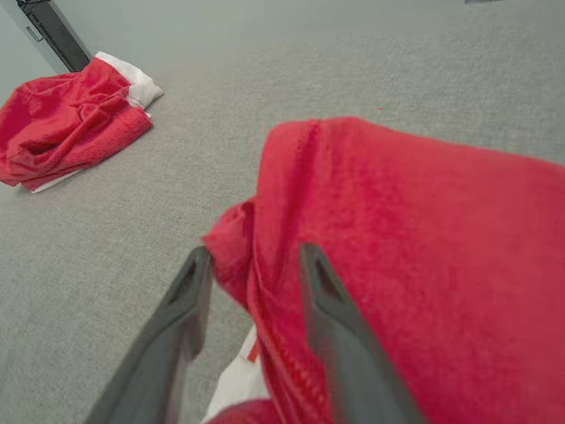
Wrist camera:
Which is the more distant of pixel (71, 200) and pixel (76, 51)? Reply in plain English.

In terms of distance to the camera, between pixel (71, 200) and pixel (76, 51) the larger belongs to pixel (76, 51).

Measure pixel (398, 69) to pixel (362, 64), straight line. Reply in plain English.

Pixel (398, 69) and pixel (362, 64) sit about 3.1 cm from each other.

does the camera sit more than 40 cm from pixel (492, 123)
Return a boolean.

false

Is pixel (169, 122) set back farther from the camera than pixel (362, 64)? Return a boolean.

true

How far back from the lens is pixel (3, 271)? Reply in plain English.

Measured from the camera, pixel (3, 271) is 27.0 cm away.

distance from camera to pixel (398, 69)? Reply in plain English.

The z-distance from the camera to pixel (398, 69) is 24.6 cm.

